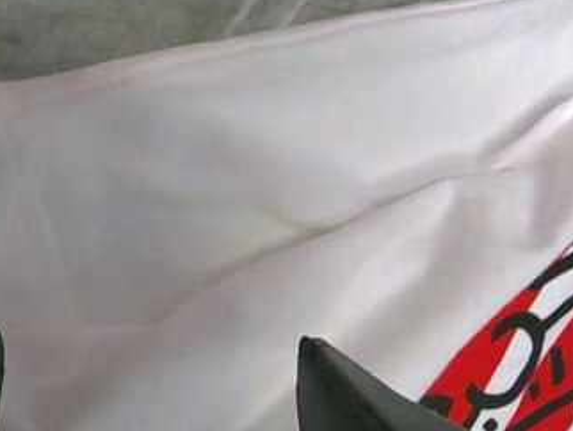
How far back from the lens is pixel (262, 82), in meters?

Roughly 0.203 m

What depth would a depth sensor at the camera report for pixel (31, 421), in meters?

Roughly 0.181 m

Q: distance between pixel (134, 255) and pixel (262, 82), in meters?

Roughly 0.062 m

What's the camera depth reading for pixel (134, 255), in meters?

Roughly 0.198 m

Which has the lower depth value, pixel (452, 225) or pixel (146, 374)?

Pixel (146, 374)

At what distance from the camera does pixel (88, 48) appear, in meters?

Roughly 0.175 m

